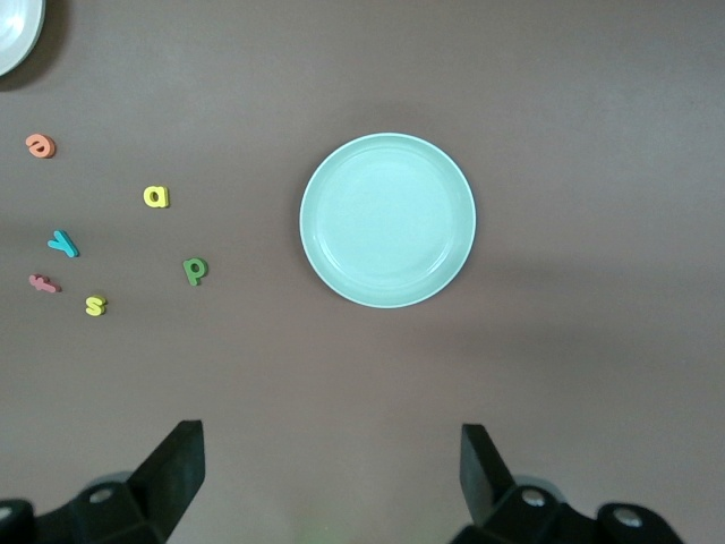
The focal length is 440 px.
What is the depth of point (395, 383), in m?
0.575
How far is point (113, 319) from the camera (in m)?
0.556
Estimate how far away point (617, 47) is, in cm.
47.1
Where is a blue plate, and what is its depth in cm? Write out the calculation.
Location: (389, 210)
Opposite edges: (300, 221), (475, 221)
Size in pixels = 475 − 300 = 175 px
True size ≈ 19.8 cm
Distance = focal length × true size ÷ size in pixels = 440 × 19.8 ÷ 175 = 49.8 cm
